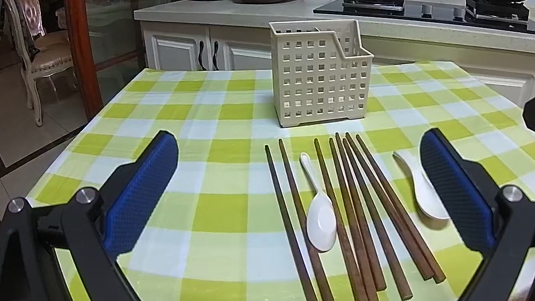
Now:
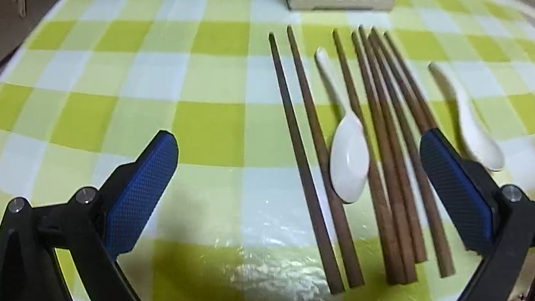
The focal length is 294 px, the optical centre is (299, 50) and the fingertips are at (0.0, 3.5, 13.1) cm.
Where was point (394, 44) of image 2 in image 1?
[364, 142]
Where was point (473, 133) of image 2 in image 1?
[426, 198]
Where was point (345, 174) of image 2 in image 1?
[317, 231]
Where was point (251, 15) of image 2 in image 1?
[251, 134]
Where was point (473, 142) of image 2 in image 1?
[425, 204]
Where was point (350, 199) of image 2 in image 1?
[324, 249]
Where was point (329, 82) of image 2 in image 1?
[309, 176]
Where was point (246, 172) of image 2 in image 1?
[248, 236]
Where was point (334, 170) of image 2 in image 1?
[309, 229]
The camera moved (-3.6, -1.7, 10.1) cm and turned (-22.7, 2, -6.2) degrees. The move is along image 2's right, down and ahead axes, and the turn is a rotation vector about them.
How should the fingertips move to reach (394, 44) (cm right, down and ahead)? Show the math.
Same point in image 1: (364, 142)
Lens distortion: small
Corrected for the turn = (364, 142) rotated by (22.7, -2, 6.2) degrees = (347, 28)
Shift in x = 347 − 394 = -47 px
Pixels from centre = 347 − 299 = 48 px
Depth = (focal length × move right − pixels from centre × move ahead) ÷ shift = (294 × (-3.6) − 48 × 10.1) ÷ (-47) = (-1058.4 − 484.8) ÷ (-47) = -1543.2 ÷ (-47) = 32.8 cm
Right of the camera ≈ 11.1 cm
Down from the camera ≈ -0.8 cm
From the fingertips = (right, down, depth) − fingertips = (11.1, -0.8, 32.8) − (0.0, 3.5, 13.1) = (11.1, -4.3, 19.7) cm
Between the fingers? no
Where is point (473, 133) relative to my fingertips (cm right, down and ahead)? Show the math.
Same point in image 1: (426, 198)
Lens distortion: too large to triangulate
Estimated depth ≈ 21.8 cm
Right of the camera ≈ 15.3 cm
Down from the camera ≈ 7.2 cm
From the fingertips = (right, down, depth) − fingertips = (15.3, 7.2, 21.8) − (0.0, 3.5, 13.1) = (15.3, 3.7, 8.7) cm
Between the fingers? no
